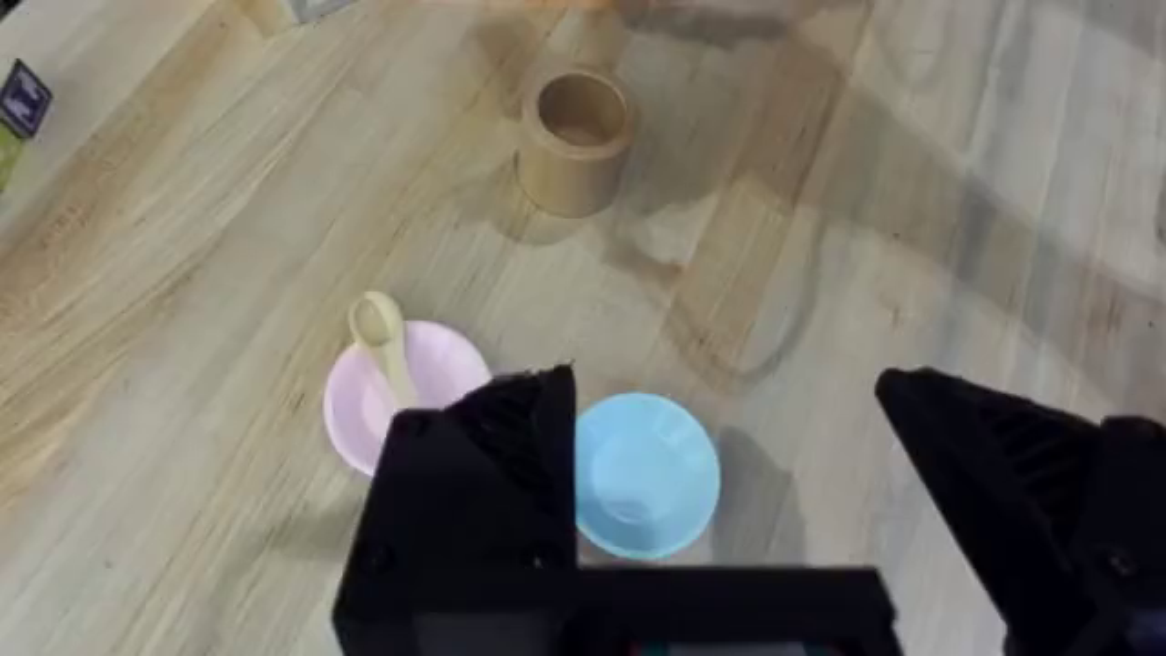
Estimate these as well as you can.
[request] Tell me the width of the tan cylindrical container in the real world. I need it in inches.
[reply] Approximately 2.1 inches.
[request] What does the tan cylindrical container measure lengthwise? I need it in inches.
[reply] Roughly 3.0 inches at its longest.
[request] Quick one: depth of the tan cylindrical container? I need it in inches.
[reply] Approximately 13.8 inches.
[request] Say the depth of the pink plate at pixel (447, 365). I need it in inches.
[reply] Its depth is about 12.9 inches.
